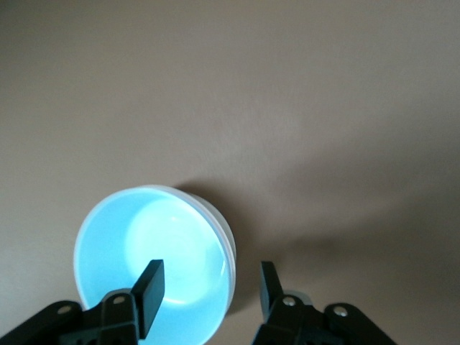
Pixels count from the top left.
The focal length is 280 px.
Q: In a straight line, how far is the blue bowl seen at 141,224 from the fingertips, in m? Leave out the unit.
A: 0.098
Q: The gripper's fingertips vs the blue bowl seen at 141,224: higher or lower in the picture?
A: lower
